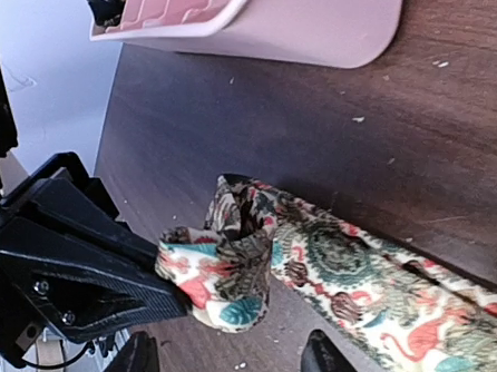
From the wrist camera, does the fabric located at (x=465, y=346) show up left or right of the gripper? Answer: Right.
